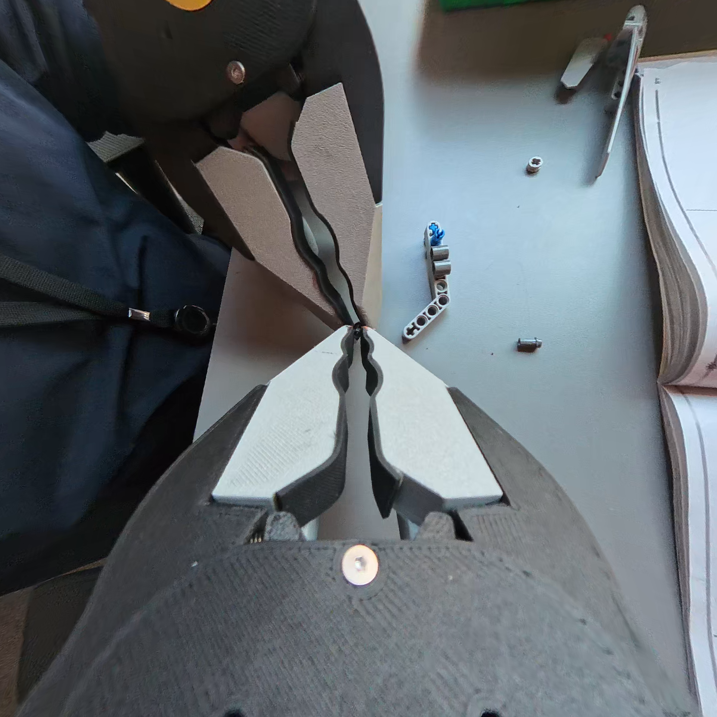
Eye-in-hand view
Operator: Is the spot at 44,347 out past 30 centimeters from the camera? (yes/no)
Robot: No.
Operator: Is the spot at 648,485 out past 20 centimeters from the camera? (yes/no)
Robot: No.
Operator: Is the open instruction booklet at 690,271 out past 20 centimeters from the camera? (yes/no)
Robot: No.
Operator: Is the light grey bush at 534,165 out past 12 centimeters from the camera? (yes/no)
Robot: Yes.
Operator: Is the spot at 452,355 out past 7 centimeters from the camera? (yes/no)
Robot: Yes.
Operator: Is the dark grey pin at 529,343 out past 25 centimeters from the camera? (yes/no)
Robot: No.
